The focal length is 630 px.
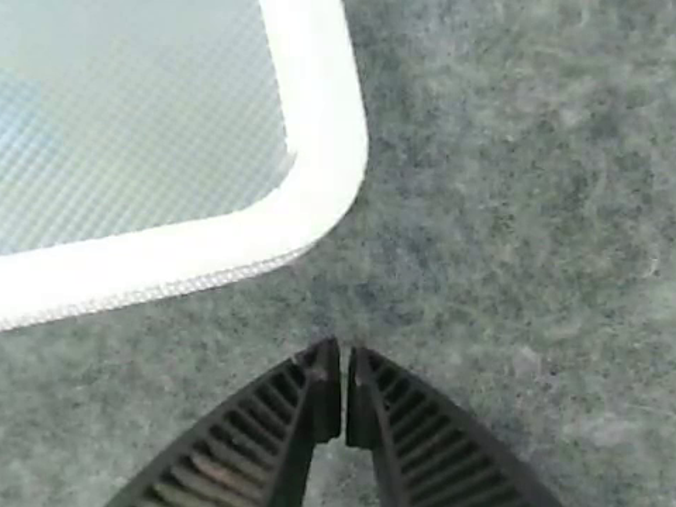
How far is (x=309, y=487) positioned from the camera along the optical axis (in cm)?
13.5

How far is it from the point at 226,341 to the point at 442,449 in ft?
0.19

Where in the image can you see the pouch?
(326, 133)

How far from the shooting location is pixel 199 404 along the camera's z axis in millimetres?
139

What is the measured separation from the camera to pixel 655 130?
14.4cm

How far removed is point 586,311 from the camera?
139 millimetres

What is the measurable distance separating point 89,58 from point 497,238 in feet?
0.33

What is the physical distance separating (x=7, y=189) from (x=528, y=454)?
12.7 centimetres

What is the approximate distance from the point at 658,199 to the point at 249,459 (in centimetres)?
10.7

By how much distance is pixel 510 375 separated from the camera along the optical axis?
13.8 cm

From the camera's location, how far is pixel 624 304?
5.47 inches

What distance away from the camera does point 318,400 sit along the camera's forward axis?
0.12 metres

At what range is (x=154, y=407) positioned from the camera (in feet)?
0.45

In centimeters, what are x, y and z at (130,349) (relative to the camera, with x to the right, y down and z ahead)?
(-4.4, 2.1, 14.0)

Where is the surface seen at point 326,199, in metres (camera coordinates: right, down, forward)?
(-0.002, -0.011, 0.129)
